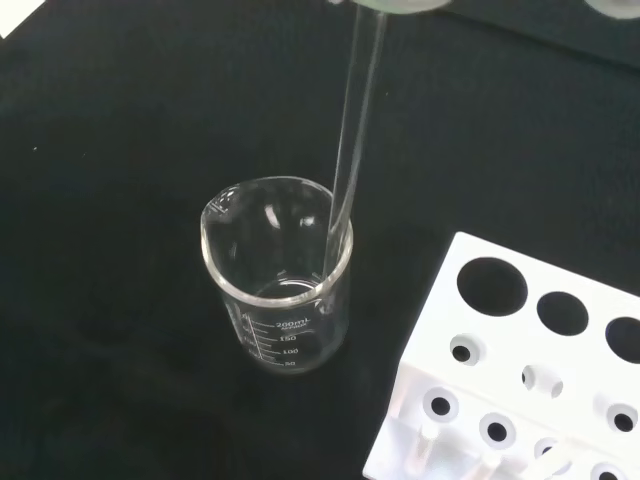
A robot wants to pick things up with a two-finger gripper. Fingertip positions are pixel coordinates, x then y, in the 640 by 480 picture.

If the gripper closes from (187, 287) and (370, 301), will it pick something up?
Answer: Yes

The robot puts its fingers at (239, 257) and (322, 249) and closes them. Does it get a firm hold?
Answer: No

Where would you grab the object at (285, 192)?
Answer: [[191, 280], [373, 250]]

